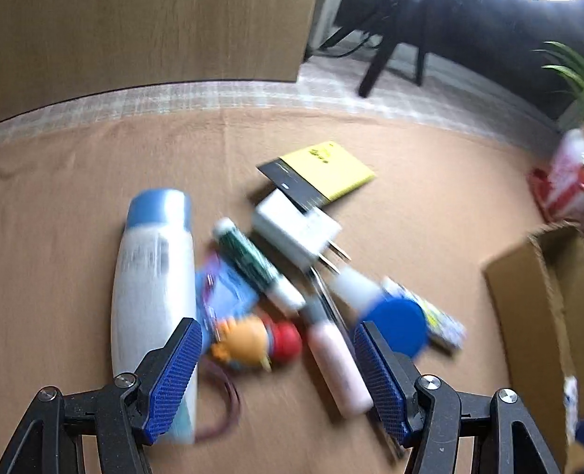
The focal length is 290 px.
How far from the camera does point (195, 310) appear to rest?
0.148 meters

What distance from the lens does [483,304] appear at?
8.38 inches

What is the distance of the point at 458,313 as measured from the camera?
0.203 metres

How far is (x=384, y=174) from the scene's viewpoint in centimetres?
25.0

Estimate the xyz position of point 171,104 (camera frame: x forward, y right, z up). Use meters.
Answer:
(0.240, -0.114, 0.129)

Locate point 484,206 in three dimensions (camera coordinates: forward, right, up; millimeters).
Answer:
(272, 217, 36)

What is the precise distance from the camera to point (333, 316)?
17.3 centimetres

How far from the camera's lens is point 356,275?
180 millimetres

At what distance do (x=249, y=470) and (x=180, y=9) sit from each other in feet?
1.200

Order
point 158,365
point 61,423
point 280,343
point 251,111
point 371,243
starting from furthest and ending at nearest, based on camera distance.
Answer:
point 251,111 → point 371,243 → point 280,343 → point 158,365 → point 61,423

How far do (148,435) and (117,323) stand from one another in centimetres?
8.2

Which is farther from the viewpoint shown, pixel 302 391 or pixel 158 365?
pixel 302 391

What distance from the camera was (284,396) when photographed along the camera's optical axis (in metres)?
0.152

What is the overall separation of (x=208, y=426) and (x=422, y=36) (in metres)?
0.476

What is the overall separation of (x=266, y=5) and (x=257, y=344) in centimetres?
29.0

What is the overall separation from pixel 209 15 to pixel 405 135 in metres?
0.237

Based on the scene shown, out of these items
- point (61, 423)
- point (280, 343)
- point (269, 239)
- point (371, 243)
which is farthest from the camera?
point (371, 243)

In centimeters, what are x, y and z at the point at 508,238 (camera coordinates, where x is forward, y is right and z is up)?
(26.1, 24.6, 0.1)

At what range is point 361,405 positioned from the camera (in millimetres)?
141

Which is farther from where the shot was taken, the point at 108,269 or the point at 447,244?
the point at 447,244

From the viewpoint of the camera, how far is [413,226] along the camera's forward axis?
230mm

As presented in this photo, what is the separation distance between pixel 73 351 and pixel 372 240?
224 mm

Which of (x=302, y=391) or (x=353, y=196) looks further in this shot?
(x=353, y=196)
